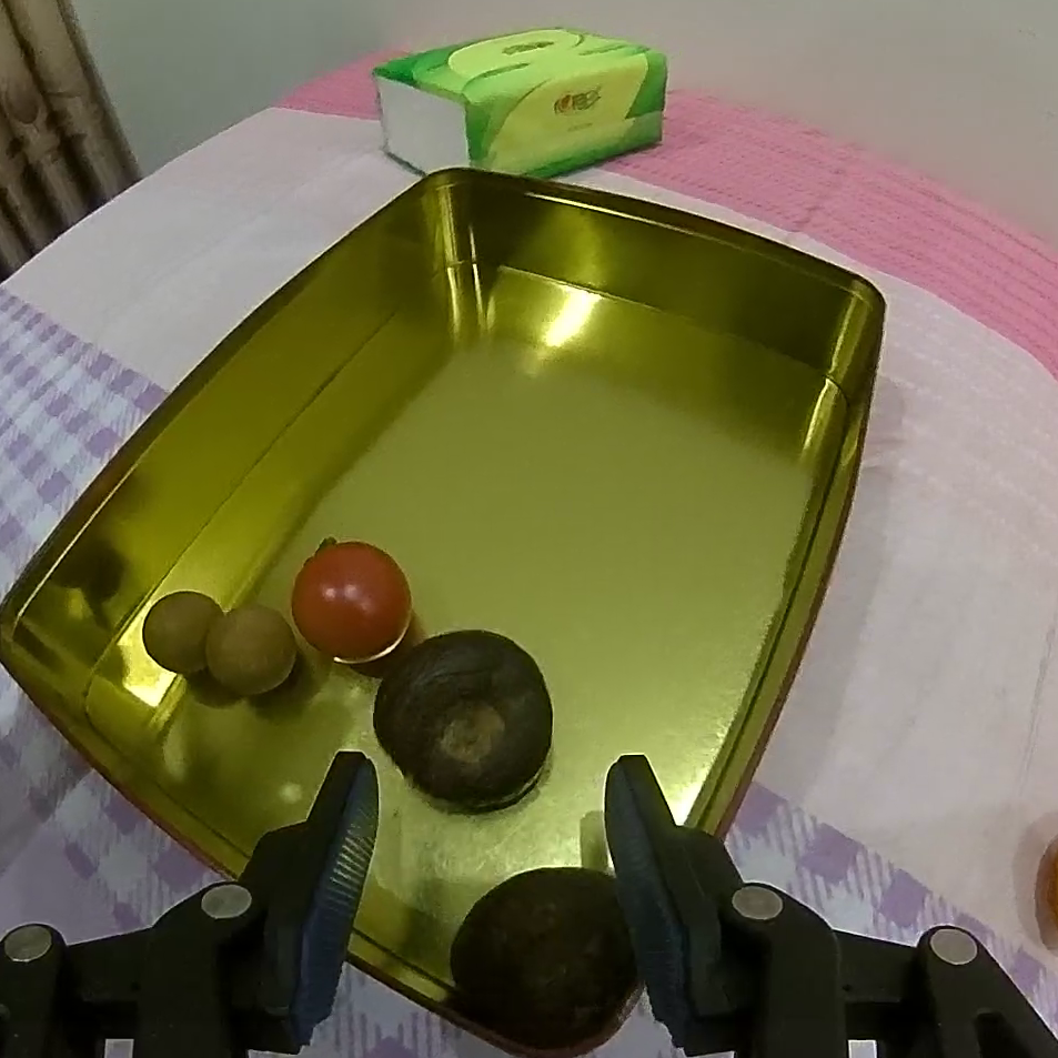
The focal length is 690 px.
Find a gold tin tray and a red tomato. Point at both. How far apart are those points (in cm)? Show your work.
Gold tin tray: pixel (585, 411), depth: about 22.1 cm
Red tomato: pixel (351, 591), depth: about 16.7 cm
Offset across the image: about 9.0 cm
Depth offset = 22.1 - 16.7 = 5.4 cm
Total distance = sqrt(offset across the image^2 + depth offset^2) = sqrt(9.0^2 + 5.4^2) = 10.5 cm
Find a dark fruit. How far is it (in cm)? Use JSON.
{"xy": [542, 951], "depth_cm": 11.5}
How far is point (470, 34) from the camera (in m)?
0.42
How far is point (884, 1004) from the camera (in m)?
0.06
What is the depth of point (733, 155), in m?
0.32
